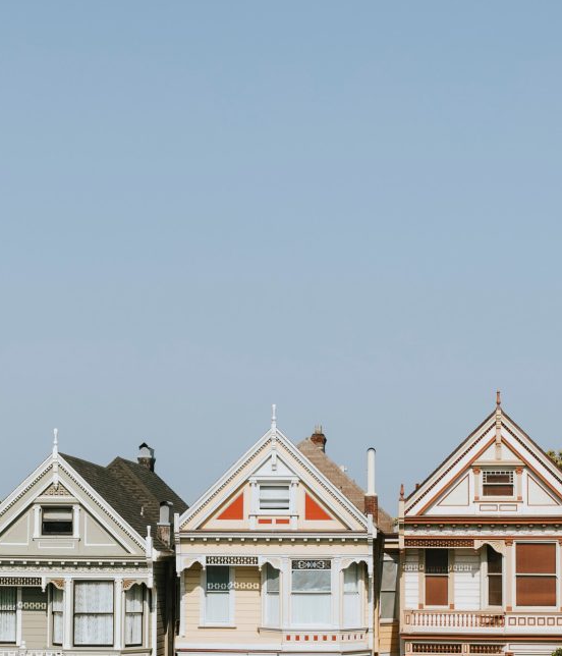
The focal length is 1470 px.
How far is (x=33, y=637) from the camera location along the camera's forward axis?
52.6 metres

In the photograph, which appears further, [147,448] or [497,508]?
[147,448]

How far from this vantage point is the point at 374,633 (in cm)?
5315

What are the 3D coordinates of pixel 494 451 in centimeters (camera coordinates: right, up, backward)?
(763, -442, -5250)

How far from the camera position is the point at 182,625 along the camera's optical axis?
52.7 metres

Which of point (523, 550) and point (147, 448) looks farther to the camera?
point (147, 448)

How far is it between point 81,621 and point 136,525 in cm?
413

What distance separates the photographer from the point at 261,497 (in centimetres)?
5266

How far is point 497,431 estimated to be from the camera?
52.5 metres

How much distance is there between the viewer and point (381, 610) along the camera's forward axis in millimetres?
56248

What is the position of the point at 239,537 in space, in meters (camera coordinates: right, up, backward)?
(-1.47, -7.45, -52.27)

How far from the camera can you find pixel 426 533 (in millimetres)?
52172

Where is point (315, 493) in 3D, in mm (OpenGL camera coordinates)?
(1216, -5901, -52373)

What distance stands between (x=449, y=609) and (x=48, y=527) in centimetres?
1464

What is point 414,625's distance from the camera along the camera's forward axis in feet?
171

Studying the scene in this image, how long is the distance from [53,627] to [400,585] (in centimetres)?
1253

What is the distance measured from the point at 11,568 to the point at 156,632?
18.6 ft

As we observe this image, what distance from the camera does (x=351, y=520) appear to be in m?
52.1

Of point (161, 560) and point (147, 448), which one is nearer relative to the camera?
point (161, 560)

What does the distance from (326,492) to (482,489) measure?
5570 mm

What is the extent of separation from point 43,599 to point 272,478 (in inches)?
369
